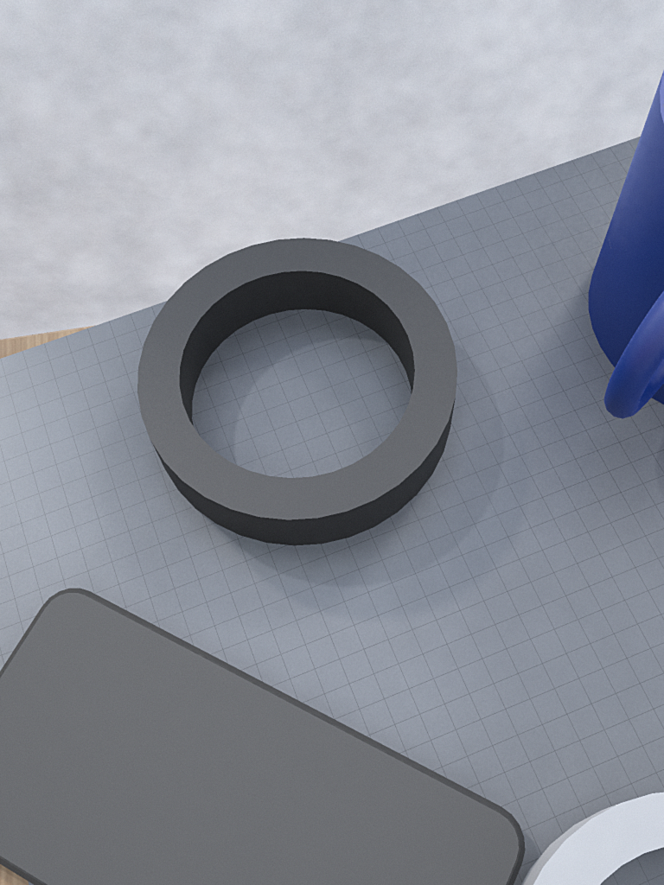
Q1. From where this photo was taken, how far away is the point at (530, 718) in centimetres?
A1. ~29.0 cm.

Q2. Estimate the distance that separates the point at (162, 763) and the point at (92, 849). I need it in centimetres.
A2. ~2.9 cm.

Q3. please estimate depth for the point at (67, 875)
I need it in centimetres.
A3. ~27.0 cm.

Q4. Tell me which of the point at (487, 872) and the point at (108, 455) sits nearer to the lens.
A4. The point at (487, 872).

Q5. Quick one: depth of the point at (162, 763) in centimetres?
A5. ~28.1 cm.

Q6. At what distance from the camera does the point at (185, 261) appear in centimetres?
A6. ~83.6 cm.

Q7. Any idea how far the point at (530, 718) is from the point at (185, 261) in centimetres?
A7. ~62.2 cm.

